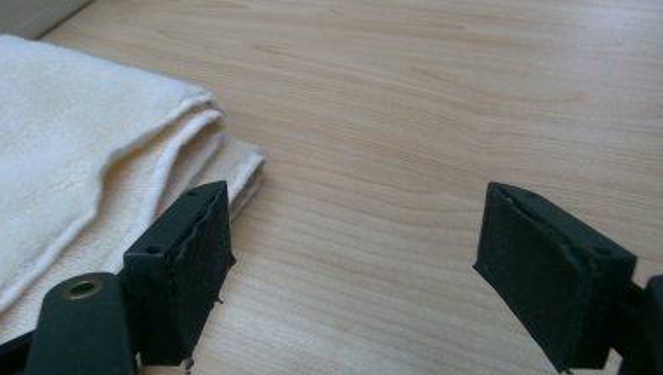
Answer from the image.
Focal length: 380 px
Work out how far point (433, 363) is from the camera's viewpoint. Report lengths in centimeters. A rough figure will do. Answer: 13 centimeters
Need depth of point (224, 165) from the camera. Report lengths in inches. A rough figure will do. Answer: 7 inches
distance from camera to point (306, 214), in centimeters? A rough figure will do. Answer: 18 centimeters
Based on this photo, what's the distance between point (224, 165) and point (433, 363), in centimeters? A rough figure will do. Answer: 12 centimeters
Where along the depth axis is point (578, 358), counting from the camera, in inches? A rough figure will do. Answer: 3 inches
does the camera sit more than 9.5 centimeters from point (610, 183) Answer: Yes
